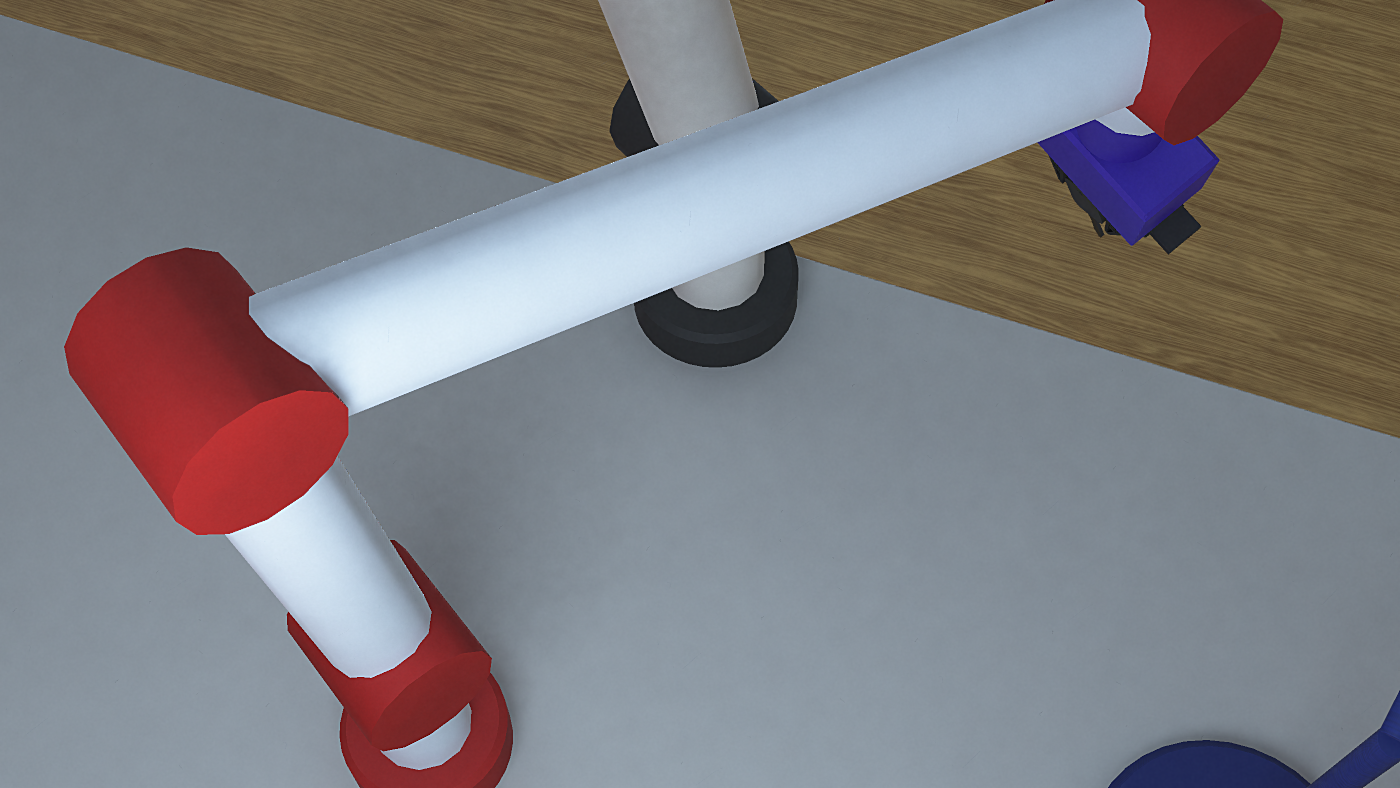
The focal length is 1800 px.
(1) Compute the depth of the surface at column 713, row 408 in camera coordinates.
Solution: 41.9 inches
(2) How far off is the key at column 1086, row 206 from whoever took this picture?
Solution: 40.5 inches
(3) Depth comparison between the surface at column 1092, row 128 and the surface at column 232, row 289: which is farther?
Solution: The surface at column 1092, row 128
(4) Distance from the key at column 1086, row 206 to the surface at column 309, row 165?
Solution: 19.4 inches
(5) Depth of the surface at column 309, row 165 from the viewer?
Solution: 45.7 inches
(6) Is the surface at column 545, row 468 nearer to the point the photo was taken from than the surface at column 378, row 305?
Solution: No
